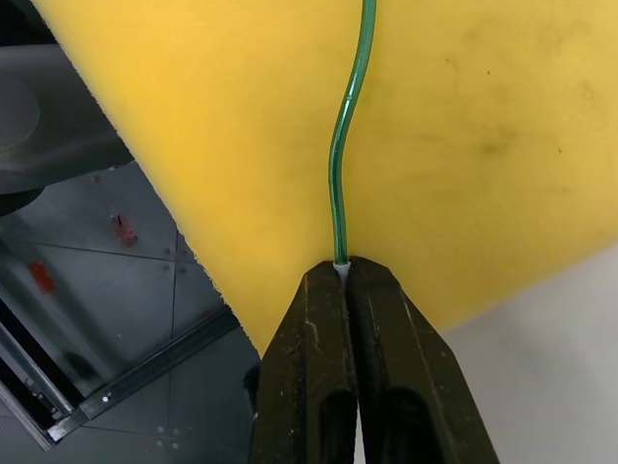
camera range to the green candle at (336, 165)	9.2 centimeters
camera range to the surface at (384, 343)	6.5 centimeters
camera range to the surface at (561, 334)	10.3 centimeters
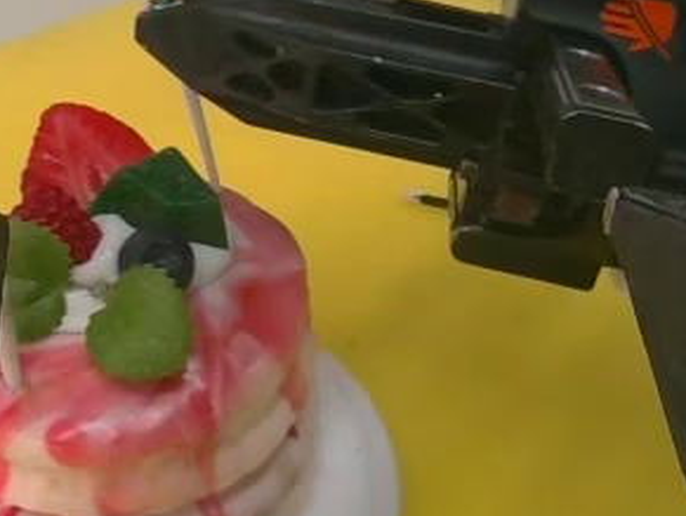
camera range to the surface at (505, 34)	17.2 centimeters
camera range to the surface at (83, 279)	17.3 centimeters
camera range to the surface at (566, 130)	13.8 centimeters
